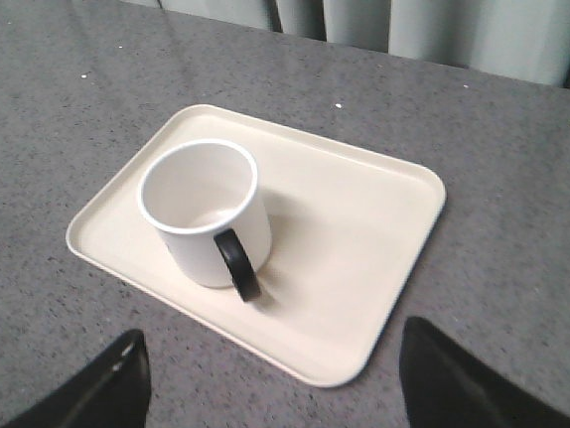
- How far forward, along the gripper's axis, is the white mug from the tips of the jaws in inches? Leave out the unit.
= 12.4
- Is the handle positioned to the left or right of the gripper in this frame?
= left
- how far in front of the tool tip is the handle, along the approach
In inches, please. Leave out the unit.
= 8.3
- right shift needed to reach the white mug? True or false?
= false
